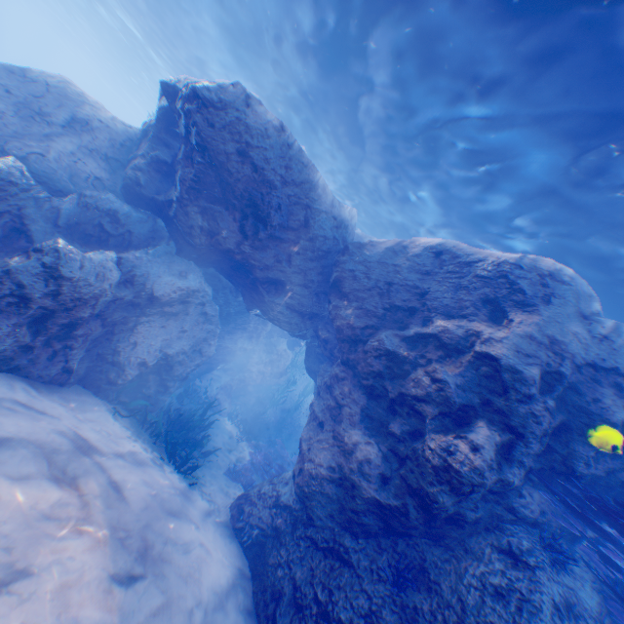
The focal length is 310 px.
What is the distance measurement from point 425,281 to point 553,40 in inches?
194

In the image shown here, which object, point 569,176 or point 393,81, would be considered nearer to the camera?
point 569,176

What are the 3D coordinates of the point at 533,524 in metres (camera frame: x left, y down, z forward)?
(-3.87, 3.70, 5.45)

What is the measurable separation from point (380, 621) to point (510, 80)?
10643mm

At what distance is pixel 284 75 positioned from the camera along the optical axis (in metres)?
13.2

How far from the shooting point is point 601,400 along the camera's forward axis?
539 centimetres

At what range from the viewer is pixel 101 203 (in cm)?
731

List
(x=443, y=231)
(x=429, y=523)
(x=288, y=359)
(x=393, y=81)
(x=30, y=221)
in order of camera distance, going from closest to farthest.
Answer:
(x=429, y=523) < (x=30, y=221) < (x=393, y=81) < (x=443, y=231) < (x=288, y=359)

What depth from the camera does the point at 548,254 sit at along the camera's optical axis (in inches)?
412

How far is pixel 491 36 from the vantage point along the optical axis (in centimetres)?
648

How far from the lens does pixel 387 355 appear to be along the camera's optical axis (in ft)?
21.7

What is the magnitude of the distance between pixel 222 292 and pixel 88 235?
394 cm

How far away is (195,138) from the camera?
21.9ft

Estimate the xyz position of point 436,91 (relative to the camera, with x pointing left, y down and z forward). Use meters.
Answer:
(-3.38, -6.01, 8.49)

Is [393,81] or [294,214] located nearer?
[294,214]

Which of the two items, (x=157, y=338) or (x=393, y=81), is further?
(x=393, y=81)

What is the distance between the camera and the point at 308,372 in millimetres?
11516

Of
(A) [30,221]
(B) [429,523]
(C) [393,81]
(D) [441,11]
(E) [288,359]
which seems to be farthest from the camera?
(E) [288,359]

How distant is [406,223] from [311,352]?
30.5ft

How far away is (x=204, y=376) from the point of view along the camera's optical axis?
44.9 ft

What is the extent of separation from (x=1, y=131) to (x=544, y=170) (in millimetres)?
13029

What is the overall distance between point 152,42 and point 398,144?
854 inches

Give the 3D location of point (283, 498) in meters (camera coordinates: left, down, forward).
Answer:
(0.67, 4.36, 7.29)
